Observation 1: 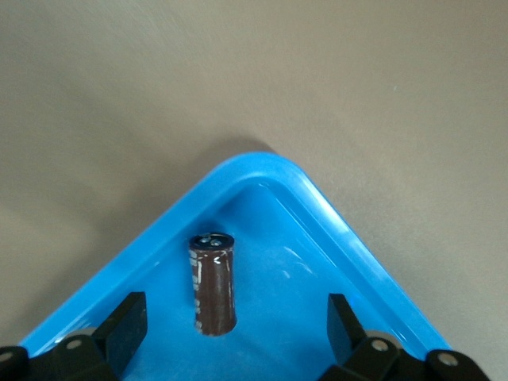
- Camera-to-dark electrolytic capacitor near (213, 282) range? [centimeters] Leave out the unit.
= 18.1
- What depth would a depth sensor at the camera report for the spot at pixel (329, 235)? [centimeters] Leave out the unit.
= 18.3
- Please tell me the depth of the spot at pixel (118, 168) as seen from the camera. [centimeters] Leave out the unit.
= 19.6
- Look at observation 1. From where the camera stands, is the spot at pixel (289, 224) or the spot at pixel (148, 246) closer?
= spot at pixel (148, 246)
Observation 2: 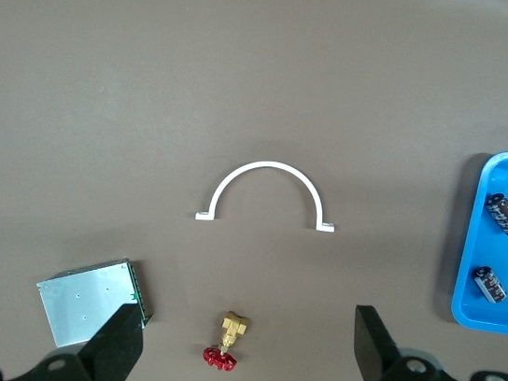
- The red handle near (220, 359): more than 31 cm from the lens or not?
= yes
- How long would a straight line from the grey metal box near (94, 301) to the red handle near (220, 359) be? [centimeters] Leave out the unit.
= 19.6
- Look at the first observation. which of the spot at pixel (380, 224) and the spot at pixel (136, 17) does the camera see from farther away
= spot at pixel (380, 224)
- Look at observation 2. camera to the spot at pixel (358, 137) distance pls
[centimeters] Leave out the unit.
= 52.1
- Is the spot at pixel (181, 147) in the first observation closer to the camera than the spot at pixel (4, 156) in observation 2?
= yes
